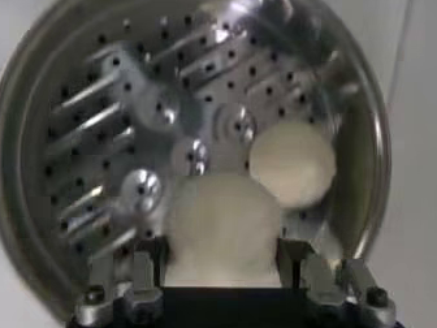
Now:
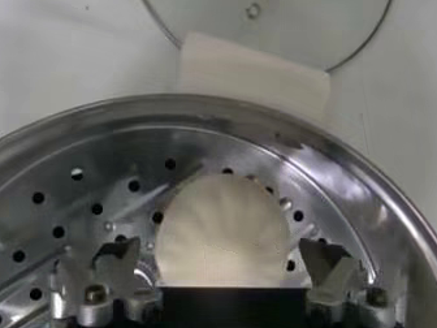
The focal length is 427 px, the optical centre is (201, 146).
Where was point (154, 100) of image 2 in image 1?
out of view
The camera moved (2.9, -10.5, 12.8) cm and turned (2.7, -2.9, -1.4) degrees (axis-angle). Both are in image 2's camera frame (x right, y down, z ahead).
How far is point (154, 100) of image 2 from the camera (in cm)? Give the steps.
In image 1: out of view, so can't triangulate
Depth ≈ 20.2 cm
